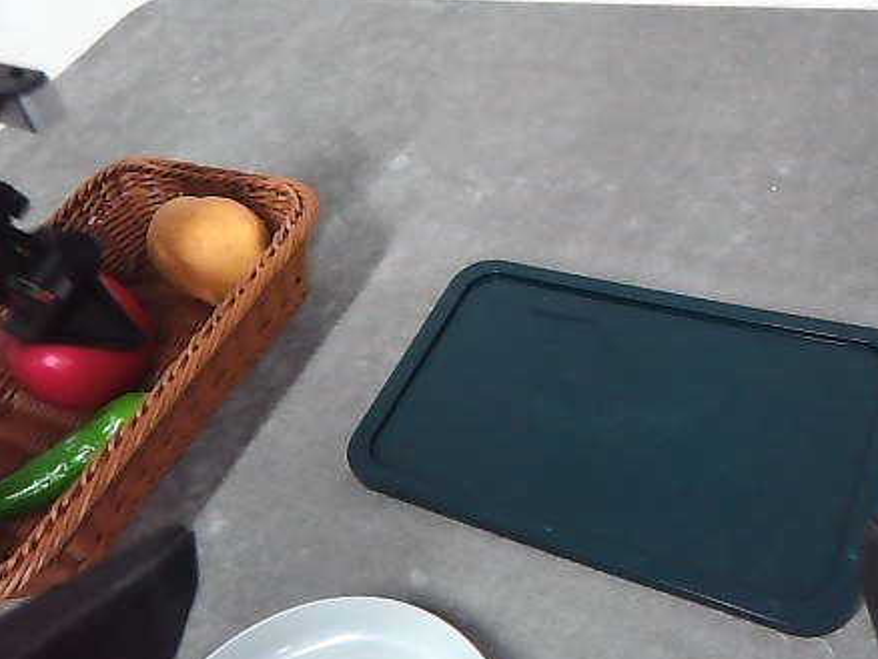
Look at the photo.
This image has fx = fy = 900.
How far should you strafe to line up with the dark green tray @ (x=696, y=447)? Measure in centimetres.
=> 8.3 cm right
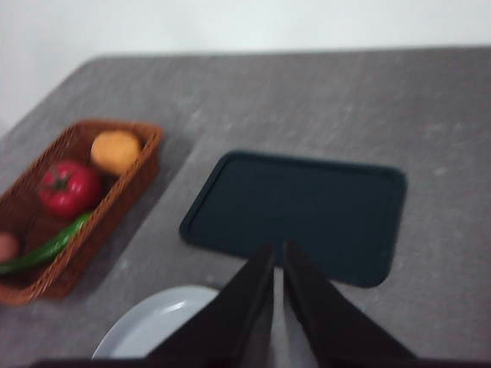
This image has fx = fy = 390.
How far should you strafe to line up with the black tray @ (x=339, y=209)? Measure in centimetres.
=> 7.7 cm right
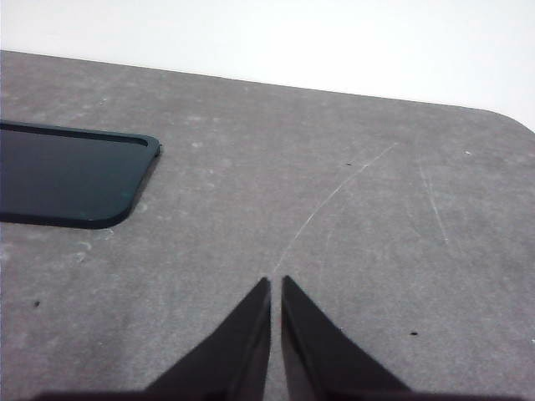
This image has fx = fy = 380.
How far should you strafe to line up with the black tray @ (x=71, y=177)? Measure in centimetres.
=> 19.0 cm left
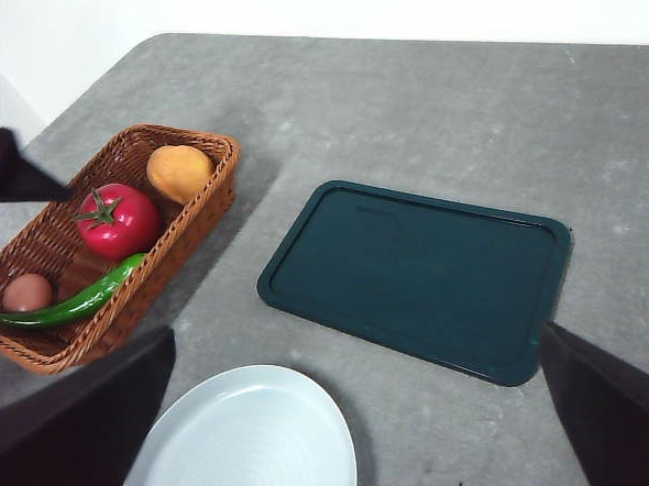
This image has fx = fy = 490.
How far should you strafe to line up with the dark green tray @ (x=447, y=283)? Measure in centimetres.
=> 8.1 cm right
